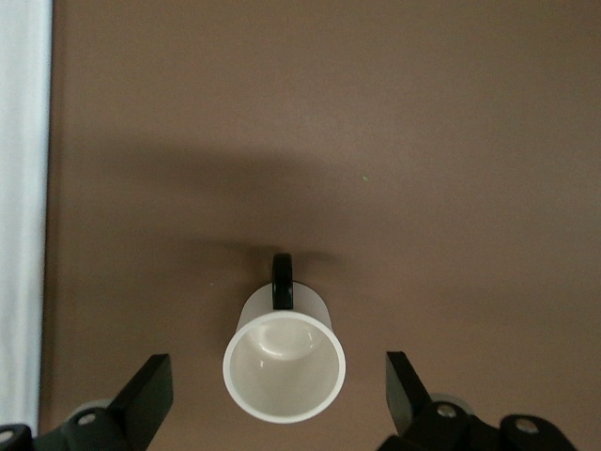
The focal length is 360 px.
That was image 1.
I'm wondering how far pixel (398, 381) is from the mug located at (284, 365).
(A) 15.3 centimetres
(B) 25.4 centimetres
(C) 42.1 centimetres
B

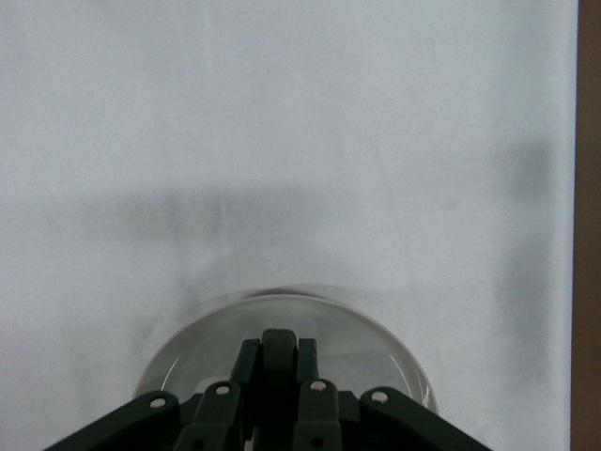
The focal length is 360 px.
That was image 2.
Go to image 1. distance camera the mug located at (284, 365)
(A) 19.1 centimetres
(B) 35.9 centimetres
B

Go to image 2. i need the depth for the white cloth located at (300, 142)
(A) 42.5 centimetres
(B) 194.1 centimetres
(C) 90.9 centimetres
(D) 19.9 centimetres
D

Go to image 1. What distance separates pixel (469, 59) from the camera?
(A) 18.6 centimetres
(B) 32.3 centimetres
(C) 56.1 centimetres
B

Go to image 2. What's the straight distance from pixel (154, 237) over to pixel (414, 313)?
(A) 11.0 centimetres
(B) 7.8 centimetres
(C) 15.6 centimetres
C

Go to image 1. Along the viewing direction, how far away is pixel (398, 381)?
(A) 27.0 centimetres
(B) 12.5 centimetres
B

